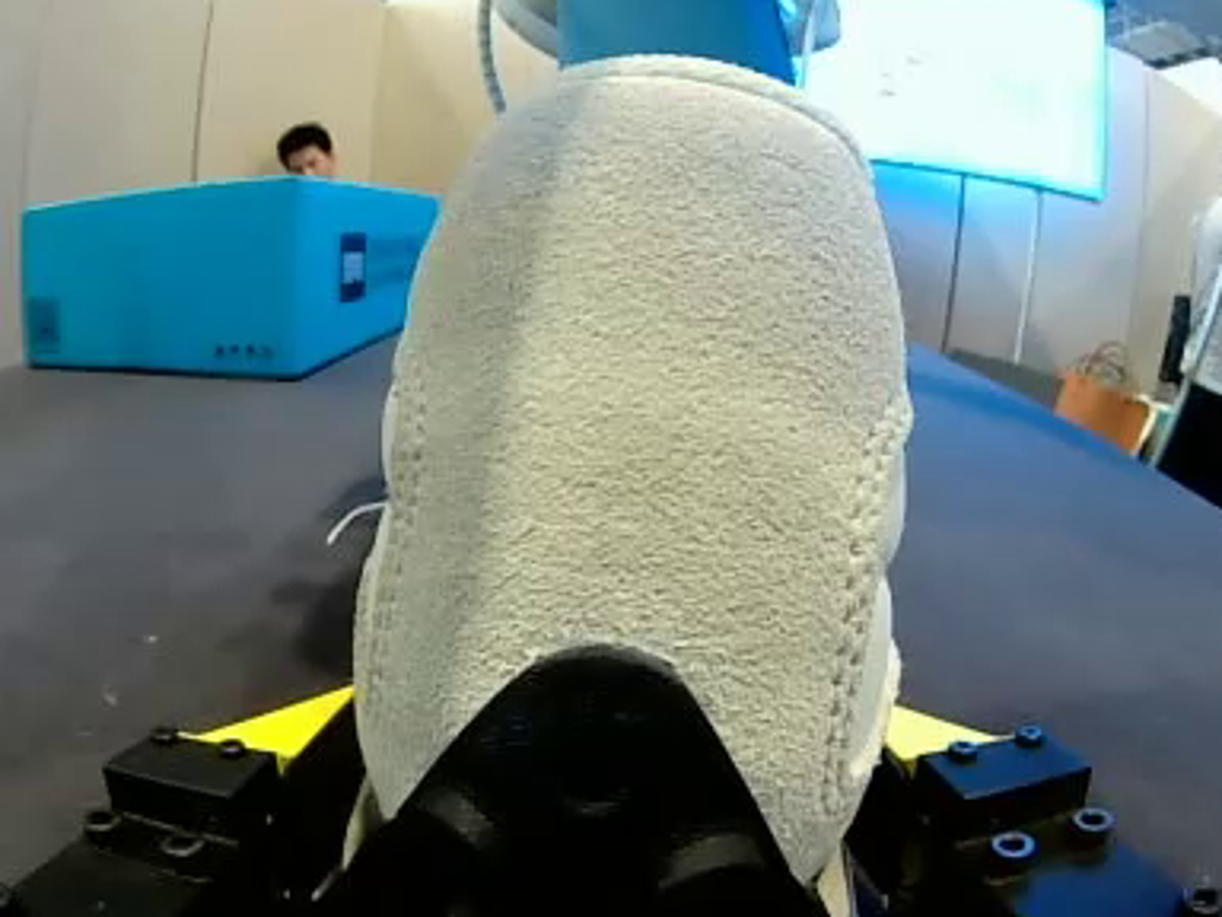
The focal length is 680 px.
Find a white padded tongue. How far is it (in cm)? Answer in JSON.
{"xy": [647, 428], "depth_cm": 7.7}
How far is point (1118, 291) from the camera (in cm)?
171.5
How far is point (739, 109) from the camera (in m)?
0.085
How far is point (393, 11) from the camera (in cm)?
228.4
